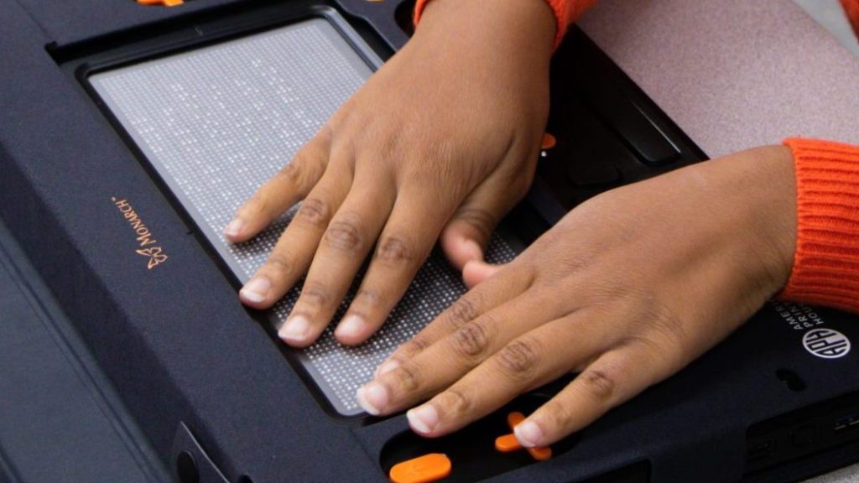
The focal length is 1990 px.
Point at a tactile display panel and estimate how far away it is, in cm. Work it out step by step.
Pixel: (251, 142)
Edge pixels: (192, 49), (392, 349)
Size in the image = sqrt((392 - 192)^2 + (349 - 49)^2) = 361 px
Physical size: about 15.5 cm
Depth = focal length * physical size / size in the image = 1990 * 15.5 / 361 = 85.4 cm
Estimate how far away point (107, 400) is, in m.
0.79
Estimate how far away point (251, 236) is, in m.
0.80
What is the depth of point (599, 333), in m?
0.76
